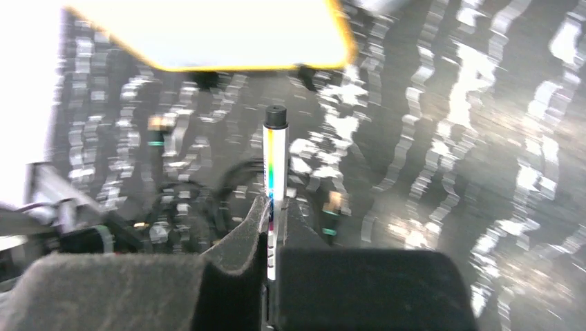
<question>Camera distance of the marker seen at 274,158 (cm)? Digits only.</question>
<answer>13.0</answer>
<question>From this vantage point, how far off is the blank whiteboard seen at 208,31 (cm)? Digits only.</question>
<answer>27.5</answer>
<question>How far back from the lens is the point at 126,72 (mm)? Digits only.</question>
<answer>467</answer>
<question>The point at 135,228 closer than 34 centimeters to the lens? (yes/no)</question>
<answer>No.</answer>
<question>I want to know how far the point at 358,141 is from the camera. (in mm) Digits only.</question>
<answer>290</answer>
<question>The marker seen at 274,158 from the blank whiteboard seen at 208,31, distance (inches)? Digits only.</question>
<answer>8.0</answer>
